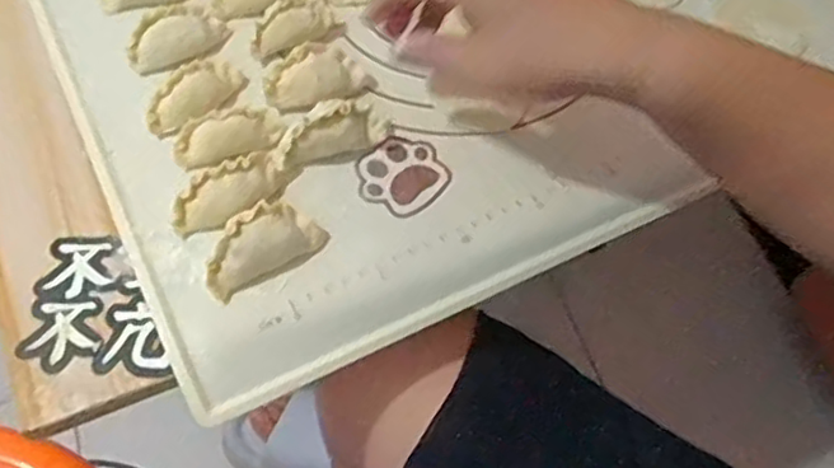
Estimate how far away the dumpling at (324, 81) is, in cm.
44.0
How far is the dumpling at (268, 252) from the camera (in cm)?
38.7
